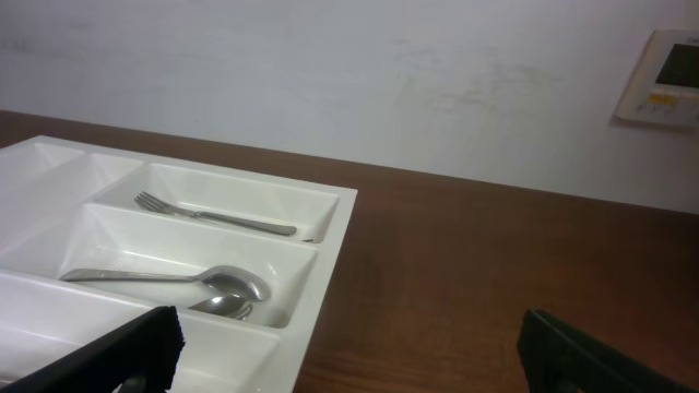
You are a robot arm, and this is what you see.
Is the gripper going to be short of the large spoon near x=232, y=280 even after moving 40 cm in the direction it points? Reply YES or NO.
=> NO
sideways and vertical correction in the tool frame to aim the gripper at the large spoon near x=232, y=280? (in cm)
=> left 10.8, down 13.9
